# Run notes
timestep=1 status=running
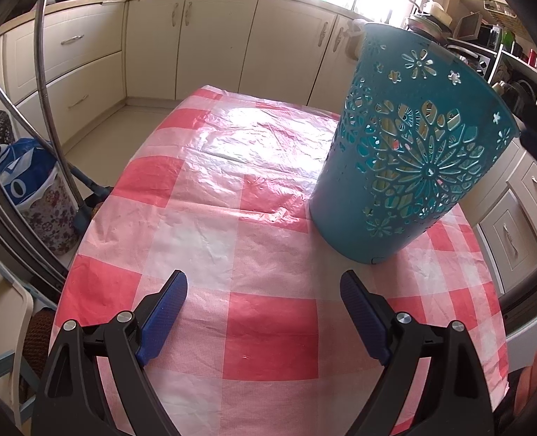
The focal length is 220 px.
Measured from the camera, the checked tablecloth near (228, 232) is 15.2 cm away.
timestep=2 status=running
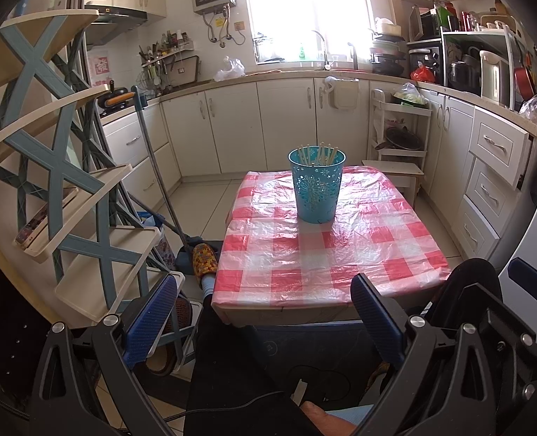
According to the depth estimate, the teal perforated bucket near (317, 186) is 45.5 cm from the camera.
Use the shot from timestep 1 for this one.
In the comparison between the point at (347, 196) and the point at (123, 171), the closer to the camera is the point at (347, 196).
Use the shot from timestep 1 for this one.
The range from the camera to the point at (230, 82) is 95.9 cm.
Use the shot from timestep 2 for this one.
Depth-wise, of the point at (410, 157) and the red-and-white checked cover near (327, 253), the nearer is the red-and-white checked cover near (327, 253).
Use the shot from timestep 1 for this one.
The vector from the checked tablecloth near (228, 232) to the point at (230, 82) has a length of 109.5 cm.
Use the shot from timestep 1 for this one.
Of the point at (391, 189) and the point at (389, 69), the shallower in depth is the point at (389, 69).
